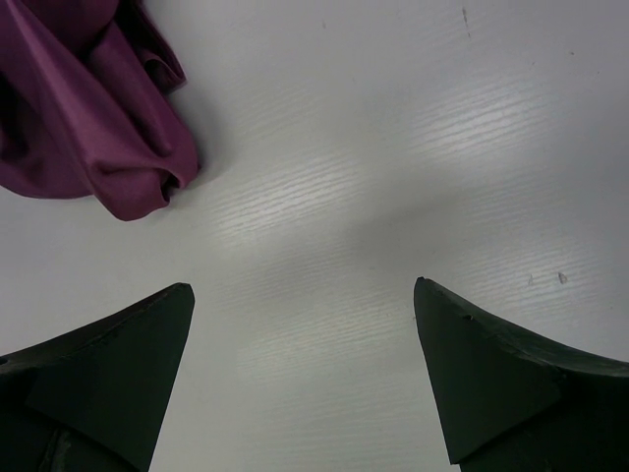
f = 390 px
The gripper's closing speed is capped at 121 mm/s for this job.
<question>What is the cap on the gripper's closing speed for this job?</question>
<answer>The closing speed is capped at 121 mm/s.</answer>
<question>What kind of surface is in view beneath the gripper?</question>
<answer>It is a pale, slightly shiny flat surface with a few small dark marks.</answer>
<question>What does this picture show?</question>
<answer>A crumpled purple cloth lies at the upper left of a pale, mostly empty surface, with two dark gripper fingers at the bottom corners.</answer>
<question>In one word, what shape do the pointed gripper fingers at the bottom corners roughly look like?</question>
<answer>Triangular</answer>
<question>if the hand moves 49 millimeters straight ahead, does it still fall short of the cloth seen at x=79, y=128
Return a boolean.</question>
<answer>true</answer>
